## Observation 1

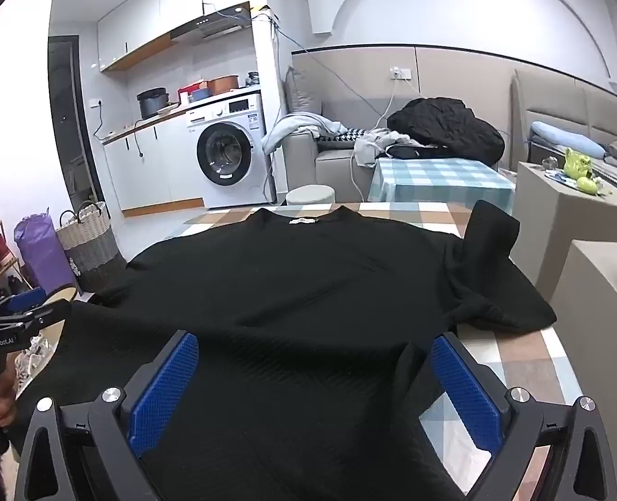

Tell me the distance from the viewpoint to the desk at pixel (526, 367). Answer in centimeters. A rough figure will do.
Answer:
Maybe 19 centimeters.
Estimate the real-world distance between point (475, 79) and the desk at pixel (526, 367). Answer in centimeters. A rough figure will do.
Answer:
My estimate is 275 centimeters.
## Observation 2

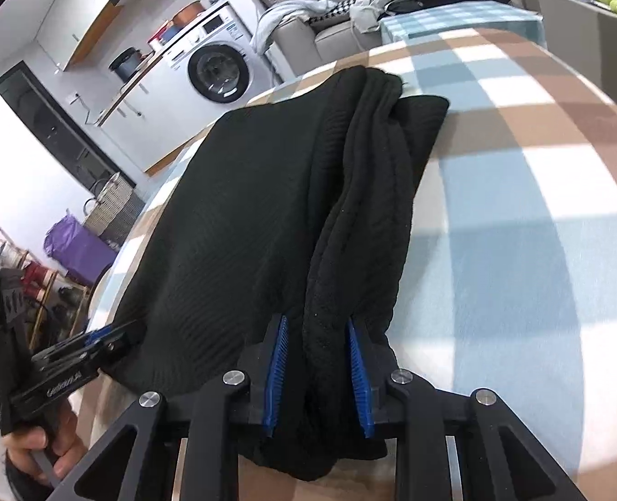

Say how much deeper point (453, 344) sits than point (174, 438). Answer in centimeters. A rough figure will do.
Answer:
Point (453, 344) sits 6 centimeters further back.
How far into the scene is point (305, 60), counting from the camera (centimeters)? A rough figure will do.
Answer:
The camera is 142 centimeters from point (305, 60).
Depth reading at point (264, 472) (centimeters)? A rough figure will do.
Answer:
Depth: 12 centimeters.
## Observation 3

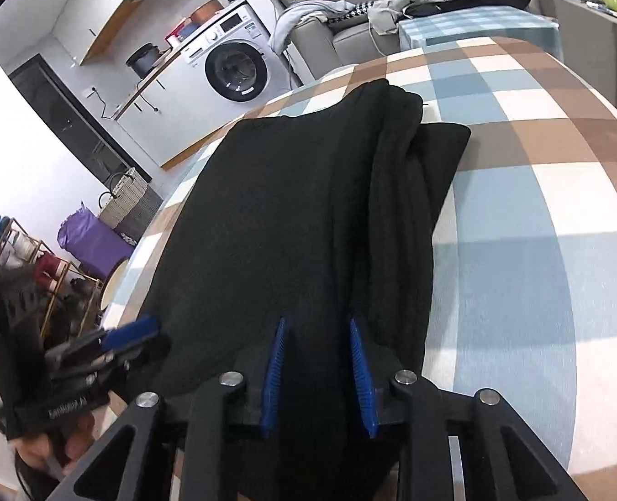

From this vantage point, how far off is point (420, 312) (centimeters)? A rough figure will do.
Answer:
Estimated at 13 centimeters.
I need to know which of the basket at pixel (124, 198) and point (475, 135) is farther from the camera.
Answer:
The basket at pixel (124, 198) sits farther back.
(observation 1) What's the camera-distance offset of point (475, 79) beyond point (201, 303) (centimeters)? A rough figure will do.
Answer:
Close to 156 centimeters.
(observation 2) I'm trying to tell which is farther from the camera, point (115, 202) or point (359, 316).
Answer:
I think point (115, 202).
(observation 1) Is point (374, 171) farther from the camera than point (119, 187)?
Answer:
no
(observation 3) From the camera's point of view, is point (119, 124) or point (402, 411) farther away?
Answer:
Point (119, 124) lies farther out.
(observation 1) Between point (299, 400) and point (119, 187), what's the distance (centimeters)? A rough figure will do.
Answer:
That's roughly 300 centimeters.
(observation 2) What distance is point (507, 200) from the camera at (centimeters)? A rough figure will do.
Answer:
Its depth is about 14 centimeters.
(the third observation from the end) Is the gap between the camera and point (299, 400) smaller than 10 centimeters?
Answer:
no
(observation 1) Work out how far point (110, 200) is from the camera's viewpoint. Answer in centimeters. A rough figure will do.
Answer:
About 233 centimeters from the camera.
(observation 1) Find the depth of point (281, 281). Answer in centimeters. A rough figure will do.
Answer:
I'd say 37 centimeters.
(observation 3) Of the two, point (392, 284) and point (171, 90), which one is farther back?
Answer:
Farther: point (171, 90)
